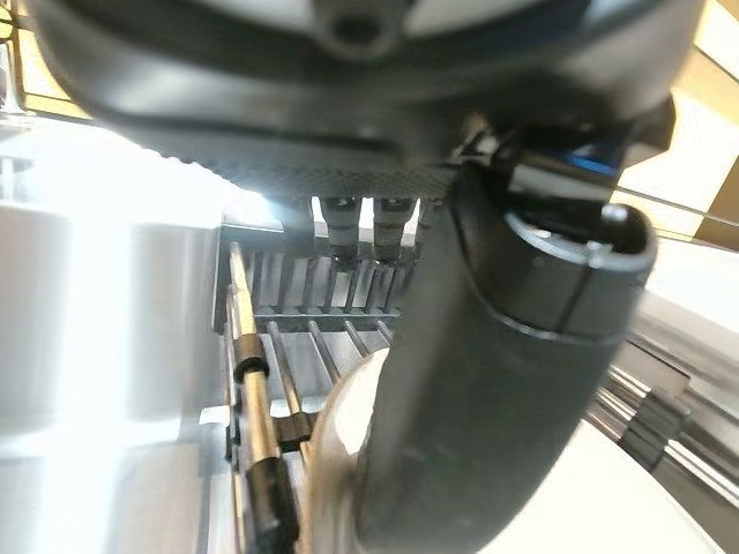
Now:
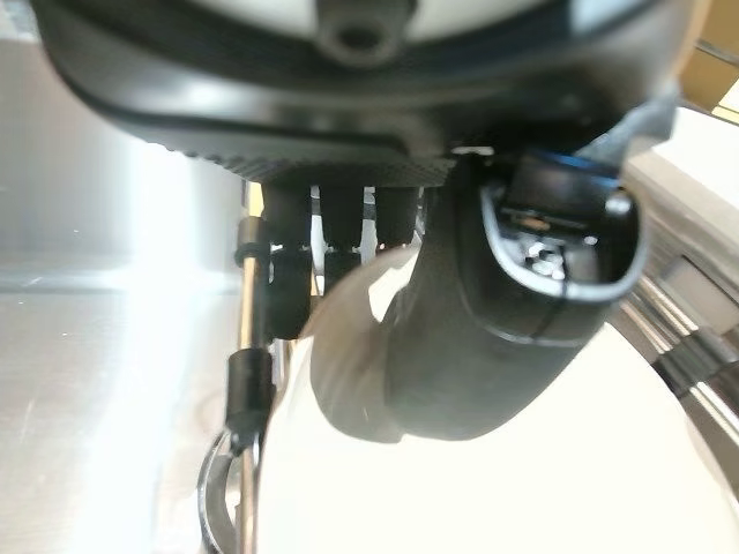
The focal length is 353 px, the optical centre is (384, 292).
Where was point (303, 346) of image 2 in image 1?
[304, 462]
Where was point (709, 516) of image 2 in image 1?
out of view
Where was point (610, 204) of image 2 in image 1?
on the gripper
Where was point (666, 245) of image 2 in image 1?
hidden
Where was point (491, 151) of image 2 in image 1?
on the gripper
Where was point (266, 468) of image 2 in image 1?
out of view
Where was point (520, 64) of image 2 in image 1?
on the gripper
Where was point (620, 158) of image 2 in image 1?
on the gripper
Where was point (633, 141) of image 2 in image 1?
on the gripper
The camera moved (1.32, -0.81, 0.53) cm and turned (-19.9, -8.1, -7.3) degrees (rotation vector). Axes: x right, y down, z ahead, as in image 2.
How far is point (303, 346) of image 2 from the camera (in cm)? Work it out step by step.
Match in image 1: (304, 462)
Lens distortion: small
With the camera's turn undone = (304, 462) rotated by (19.9, 8.1, 7.3) degrees = (349, 319)
Disparity in x = 349 - 303 = 46 px
Pixels from centre = 349 - 384 = -35 px
Depth = (focal length × move right - pixels from centre × move ahead) / disparity = (353 × 1.32 - (-35) × 0.53) / 46 = (465.96 - (-18.55)) / 46 = 484.51 / 46 = 10.5 cm
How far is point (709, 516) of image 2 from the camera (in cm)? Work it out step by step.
Match in image 1: out of view, so can't triangulate
Depth by eye ≈ 13.5 cm
